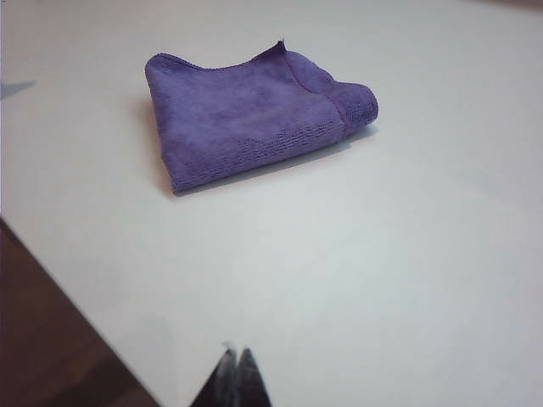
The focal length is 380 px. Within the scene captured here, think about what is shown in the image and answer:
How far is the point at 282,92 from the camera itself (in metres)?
0.34

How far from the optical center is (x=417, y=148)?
297mm

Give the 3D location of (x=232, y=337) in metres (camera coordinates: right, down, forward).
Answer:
(-0.022, 0.067, 0.191)

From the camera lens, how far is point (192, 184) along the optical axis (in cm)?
26.8

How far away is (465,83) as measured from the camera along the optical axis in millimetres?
365

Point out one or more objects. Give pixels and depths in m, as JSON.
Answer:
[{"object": "cloth", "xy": [254, 114], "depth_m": 0.311}]

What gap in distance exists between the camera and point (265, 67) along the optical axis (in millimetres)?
368

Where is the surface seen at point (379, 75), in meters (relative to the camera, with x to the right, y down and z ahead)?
(0.102, -0.126, 0.383)

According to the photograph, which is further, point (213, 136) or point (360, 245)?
point (213, 136)

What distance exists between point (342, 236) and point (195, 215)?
0.314 feet

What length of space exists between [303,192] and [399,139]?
98 millimetres

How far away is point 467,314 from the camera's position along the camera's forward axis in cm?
19.7

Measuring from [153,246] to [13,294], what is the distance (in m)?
0.08

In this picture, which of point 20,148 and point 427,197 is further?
point 20,148

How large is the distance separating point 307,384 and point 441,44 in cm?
39.6

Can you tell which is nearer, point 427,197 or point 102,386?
point 102,386

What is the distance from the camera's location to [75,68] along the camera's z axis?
41.5 centimetres

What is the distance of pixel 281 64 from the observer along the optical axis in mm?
365
